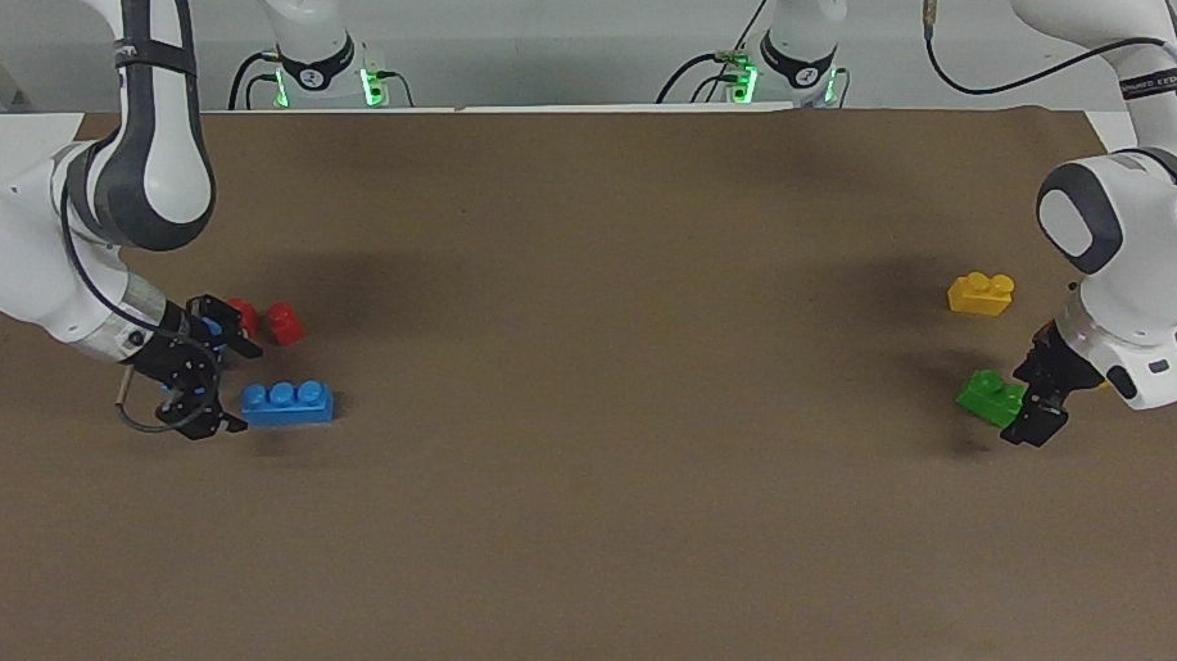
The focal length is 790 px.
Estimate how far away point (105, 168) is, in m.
0.65
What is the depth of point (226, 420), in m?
0.85
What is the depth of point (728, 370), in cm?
98.9
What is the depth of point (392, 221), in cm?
111.5
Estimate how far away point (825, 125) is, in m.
1.23
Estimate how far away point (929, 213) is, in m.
1.14
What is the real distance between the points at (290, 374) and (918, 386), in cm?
77.4
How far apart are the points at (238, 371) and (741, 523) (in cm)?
62.5
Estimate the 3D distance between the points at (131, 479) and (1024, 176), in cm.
126.7
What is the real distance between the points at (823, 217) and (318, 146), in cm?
75.7
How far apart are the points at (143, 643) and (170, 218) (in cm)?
45.0
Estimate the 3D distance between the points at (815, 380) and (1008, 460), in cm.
23.0
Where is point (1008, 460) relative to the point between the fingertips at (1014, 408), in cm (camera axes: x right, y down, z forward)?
-1.5, 5.7, -1.3
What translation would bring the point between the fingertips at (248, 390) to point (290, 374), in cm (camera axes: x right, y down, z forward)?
2.4, -0.9, 6.9
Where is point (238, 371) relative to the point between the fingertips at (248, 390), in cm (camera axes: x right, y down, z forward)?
-4.0, -1.3, 6.8
